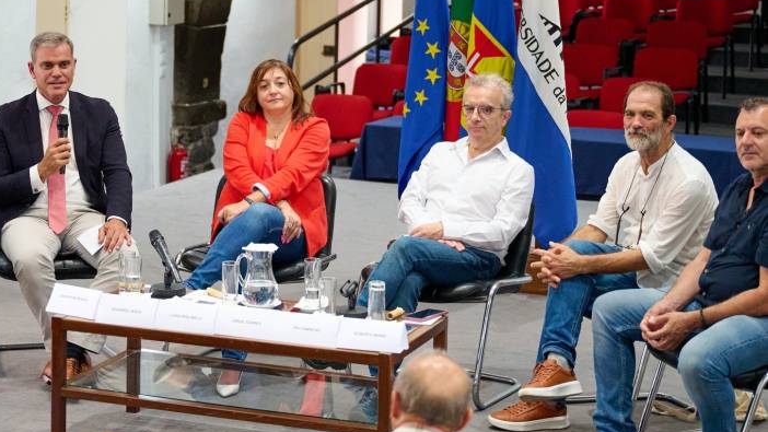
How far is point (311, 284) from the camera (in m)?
4.188
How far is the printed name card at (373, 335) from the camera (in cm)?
385.9
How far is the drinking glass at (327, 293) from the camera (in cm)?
417.2
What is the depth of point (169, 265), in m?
4.832
